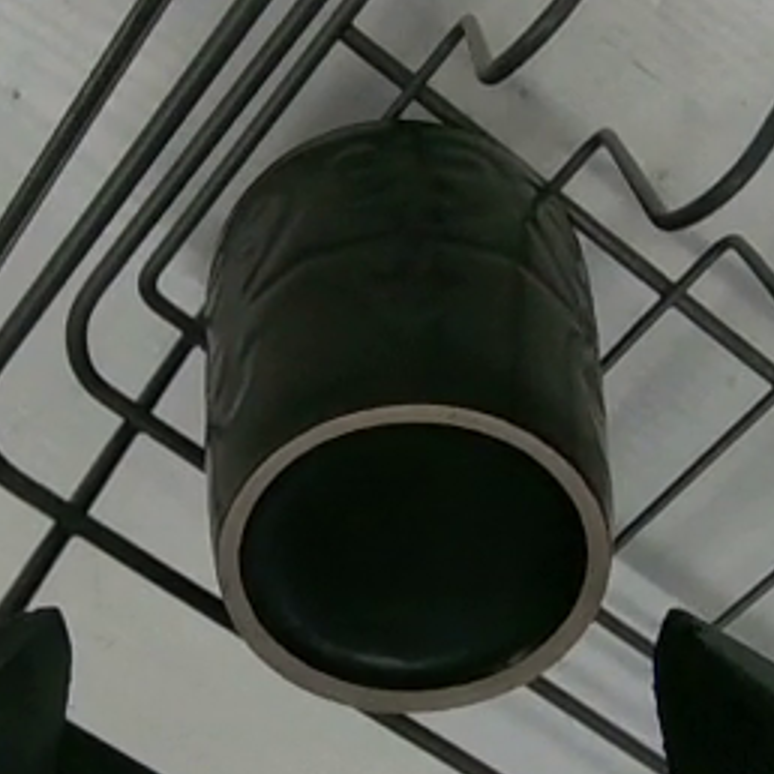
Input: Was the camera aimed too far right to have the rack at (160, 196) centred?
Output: yes
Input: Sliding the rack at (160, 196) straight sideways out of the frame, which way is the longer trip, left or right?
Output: right
